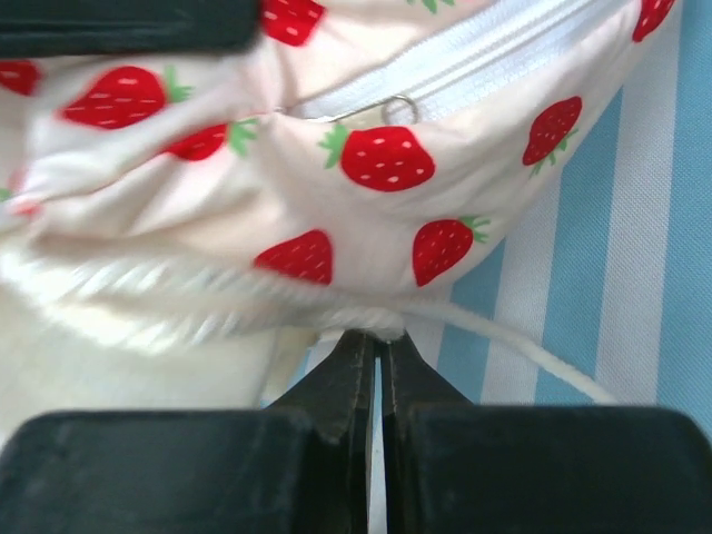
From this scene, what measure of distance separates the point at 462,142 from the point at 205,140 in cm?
4.6

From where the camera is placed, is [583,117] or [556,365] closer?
[583,117]

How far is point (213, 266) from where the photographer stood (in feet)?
0.293

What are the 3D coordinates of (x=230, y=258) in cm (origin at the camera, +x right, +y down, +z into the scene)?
(-2.3, -0.2, 9.2)

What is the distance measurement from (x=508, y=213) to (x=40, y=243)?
0.094 meters

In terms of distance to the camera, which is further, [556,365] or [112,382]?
[556,365]

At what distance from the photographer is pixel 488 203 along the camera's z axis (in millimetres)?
105

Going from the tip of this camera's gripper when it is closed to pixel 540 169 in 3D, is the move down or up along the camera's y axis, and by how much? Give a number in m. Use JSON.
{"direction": "up", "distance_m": 0.042}

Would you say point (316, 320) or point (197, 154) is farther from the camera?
point (316, 320)

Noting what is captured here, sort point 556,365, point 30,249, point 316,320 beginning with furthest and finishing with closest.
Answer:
point 556,365 > point 316,320 > point 30,249

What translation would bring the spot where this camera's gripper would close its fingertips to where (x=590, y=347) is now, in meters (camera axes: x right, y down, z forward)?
(0.078, 0.009, 0.019)

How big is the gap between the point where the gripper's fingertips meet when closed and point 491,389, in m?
0.059

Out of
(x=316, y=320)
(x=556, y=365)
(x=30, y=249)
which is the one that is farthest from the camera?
(x=556, y=365)

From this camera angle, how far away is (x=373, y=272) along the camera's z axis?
10.6 cm

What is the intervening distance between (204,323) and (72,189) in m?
0.032

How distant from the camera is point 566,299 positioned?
17.6cm

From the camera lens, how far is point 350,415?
0.251 ft

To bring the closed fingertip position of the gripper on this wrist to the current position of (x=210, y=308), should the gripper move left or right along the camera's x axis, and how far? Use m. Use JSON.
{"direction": "left", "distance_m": 0.035}

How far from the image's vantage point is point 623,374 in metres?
0.160

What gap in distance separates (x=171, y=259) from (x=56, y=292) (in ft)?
0.070

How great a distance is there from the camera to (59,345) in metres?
0.094

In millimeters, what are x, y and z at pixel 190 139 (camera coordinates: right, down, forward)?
(-29, -22, 86)

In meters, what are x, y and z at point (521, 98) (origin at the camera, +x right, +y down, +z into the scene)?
(0.031, -0.031, 0.088)

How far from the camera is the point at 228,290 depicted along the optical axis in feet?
0.302

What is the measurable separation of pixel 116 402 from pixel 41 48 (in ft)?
0.207

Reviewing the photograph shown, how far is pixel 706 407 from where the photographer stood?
0.145m

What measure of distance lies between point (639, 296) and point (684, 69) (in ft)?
0.310
